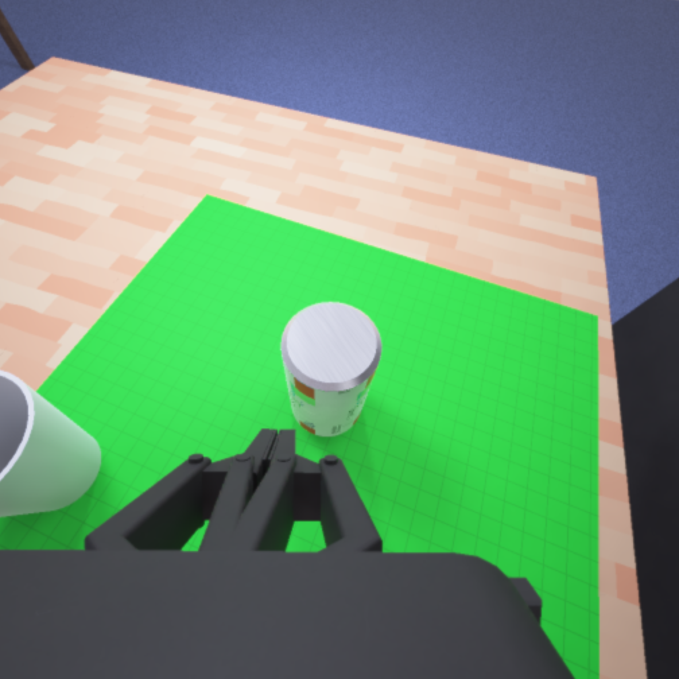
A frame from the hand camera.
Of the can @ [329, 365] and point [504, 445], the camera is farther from point [504, 445].
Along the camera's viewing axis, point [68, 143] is 0.498m out.
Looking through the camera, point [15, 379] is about 0.220m away.
